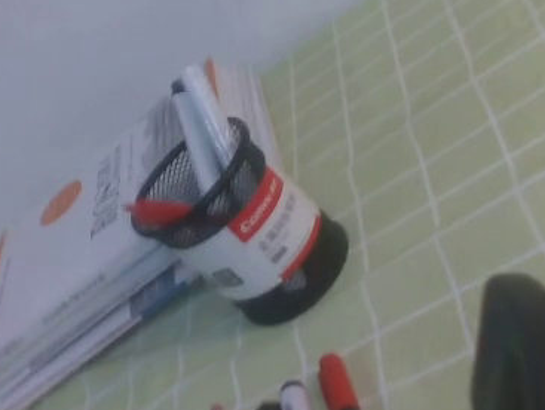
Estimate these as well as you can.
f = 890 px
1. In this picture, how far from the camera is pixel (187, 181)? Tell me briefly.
Approximately 54.8 centimeters.
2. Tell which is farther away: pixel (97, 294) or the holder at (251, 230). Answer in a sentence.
That would be pixel (97, 294).
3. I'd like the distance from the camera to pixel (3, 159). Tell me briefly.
88.3 centimeters or so.
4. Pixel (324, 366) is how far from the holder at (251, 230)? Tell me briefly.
8.3 centimeters or so.
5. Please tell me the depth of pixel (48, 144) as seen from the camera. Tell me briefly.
Close to 87.3 centimeters.
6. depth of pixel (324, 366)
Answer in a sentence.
The depth is 46.2 centimeters.
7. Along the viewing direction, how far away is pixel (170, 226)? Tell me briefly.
Maybe 48.3 centimeters.
